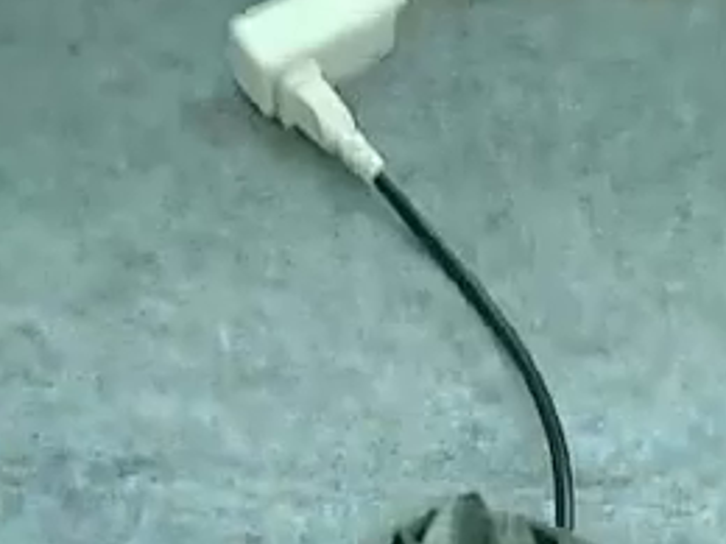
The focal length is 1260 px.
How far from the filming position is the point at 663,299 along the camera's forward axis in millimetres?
355

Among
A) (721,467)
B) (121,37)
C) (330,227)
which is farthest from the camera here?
(121,37)

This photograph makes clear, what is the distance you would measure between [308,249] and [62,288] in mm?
69

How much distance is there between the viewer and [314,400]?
1.158ft

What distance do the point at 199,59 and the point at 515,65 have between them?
9.9 cm

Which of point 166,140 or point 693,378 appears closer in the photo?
point 693,378

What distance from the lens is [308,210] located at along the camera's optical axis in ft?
1.26

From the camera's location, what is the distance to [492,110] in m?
0.39

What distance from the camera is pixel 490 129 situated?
0.39 metres

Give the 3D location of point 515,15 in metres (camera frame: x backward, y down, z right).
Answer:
(-0.411, -0.084, 0.049)

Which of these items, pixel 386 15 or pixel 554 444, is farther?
pixel 386 15

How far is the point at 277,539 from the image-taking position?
335 millimetres

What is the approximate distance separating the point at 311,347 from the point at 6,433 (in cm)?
8.2

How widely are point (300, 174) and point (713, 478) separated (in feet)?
0.50

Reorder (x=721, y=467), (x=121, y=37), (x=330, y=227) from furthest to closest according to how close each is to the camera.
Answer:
(x=121, y=37)
(x=330, y=227)
(x=721, y=467)

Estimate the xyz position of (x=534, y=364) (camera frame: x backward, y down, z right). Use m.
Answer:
(-0.351, 0.026, 0.048)

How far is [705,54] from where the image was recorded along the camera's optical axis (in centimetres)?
39.6

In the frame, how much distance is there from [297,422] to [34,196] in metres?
0.11

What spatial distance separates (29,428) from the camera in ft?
1.18

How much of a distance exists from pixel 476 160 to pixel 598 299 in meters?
0.06

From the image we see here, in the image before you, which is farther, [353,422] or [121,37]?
[121,37]

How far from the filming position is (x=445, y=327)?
35.9 cm

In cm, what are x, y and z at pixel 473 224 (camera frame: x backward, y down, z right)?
(-37.4, -1.4, 3.2)
